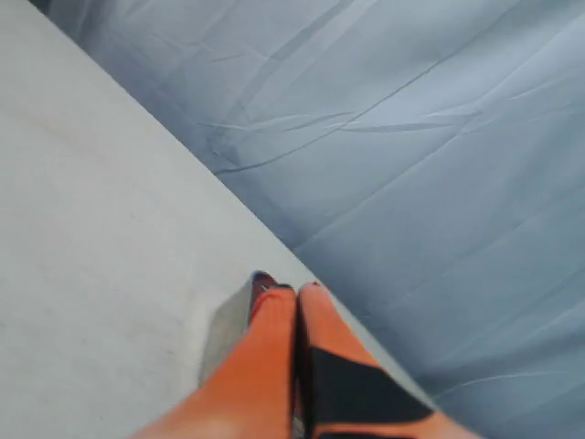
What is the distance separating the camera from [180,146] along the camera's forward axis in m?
0.657

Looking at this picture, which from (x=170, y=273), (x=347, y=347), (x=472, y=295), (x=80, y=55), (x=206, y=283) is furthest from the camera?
(x=472, y=295)

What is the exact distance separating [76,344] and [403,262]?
0.677 meters

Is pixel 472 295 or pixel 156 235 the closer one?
pixel 156 235

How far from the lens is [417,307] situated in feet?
3.076

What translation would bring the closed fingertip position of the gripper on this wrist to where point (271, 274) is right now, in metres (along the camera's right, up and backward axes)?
(-0.030, -0.079, -0.535)

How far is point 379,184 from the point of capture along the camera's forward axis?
805 millimetres

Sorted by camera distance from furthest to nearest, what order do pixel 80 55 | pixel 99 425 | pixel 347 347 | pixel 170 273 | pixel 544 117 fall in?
pixel 544 117, pixel 80 55, pixel 170 273, pixel 99 425, pixel 347 347

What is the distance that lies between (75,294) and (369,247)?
61.1cm

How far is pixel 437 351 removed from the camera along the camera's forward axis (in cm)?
100.2

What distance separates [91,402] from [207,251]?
24.9cm

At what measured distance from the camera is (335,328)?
0.300ft

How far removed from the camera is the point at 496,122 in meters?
0.754

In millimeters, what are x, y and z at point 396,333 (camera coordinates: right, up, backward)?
(225, -289, -970)

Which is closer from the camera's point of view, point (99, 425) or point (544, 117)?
point (99, 425)

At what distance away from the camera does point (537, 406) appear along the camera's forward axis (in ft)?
3.568

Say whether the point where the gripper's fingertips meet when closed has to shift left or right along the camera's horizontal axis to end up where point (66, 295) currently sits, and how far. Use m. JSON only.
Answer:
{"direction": "left", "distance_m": 0.167}

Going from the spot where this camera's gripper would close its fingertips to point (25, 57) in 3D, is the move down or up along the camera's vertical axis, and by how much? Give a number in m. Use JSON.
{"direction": "up", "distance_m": 0.181}

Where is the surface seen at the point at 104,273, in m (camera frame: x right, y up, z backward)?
(-0.156, -0.062, -0.378)

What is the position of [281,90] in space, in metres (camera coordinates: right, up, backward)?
(-0.017, 0.174, -0.723)

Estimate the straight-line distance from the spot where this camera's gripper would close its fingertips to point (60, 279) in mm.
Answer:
279

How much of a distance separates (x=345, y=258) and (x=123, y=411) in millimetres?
599

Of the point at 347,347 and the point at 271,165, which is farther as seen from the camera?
the point at 271,165

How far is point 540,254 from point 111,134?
0.803 metres

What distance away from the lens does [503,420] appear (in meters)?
1.109

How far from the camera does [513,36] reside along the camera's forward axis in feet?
2.265

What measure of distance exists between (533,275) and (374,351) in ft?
1.180
